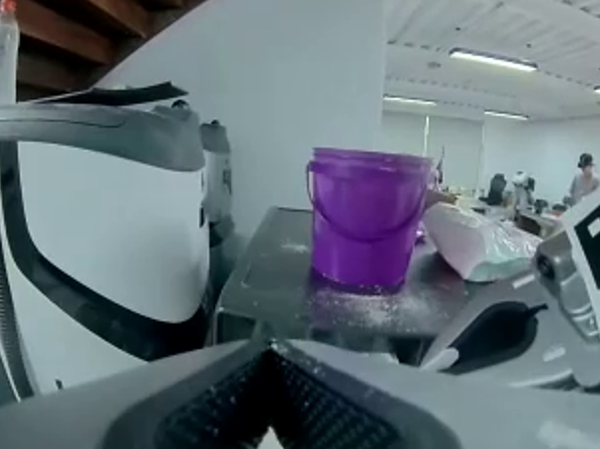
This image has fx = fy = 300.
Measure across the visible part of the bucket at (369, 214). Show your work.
Actual size ≈ 13.4 cm
Edges: (313, 220), (421, 220)
Apparent size = 421 − 313 = 108 px
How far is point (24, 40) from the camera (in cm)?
104.6
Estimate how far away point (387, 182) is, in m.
0.323
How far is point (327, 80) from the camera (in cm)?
156.4
